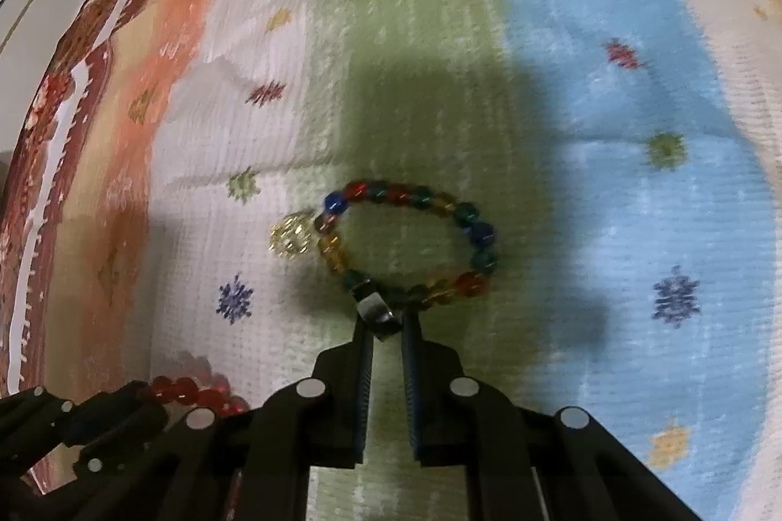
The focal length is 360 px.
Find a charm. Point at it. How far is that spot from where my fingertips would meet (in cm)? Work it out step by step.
Where the fingertips would meet: at (392, 332), depth ~ 12.9 cm
Charm: at (290, 237), depth ~ 15.4 cm
Ahead = object depth - fingertip depth = 15.4 - 12.9 = 2.5 cm
Right of the fingertips ~ -4.5 cm
Down from the fingertips ~ -3.5 cm
Distance = sqrt(ahead**2 + right**2 + down**2) = sqrt(2.5**2 + (-4.5)**2 + (-3.5)**2) = 6.2 cm
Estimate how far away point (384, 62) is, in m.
0.163
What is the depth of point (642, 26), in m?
0.125
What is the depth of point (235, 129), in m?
0.181
